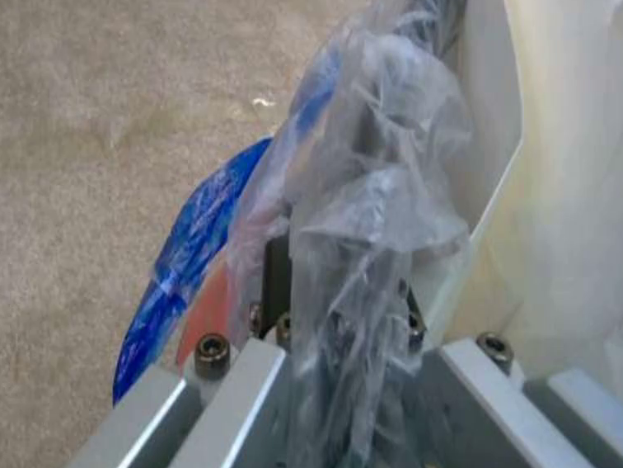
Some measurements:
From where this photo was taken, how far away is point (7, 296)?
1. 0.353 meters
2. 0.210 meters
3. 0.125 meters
1
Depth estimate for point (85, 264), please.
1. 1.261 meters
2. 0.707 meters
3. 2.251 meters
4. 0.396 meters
4
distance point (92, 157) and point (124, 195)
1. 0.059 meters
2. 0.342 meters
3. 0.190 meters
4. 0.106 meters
1
